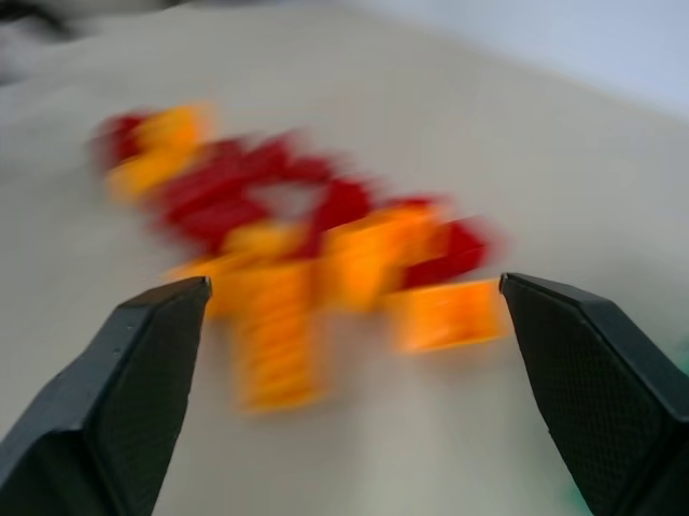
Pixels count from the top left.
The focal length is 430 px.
Which is nearer in depth, pixel column 647, row 353 or pixel column 213, row 145?
pixel column 647, row 353
What's the distance from my viewpoint to pixel column 402, row 354 in cm? Digits only.
20.7
Between pixel column 365, row 440 and pixel column 236, row 158, which is further from where the shot was taken?
pixel column 236, row 158
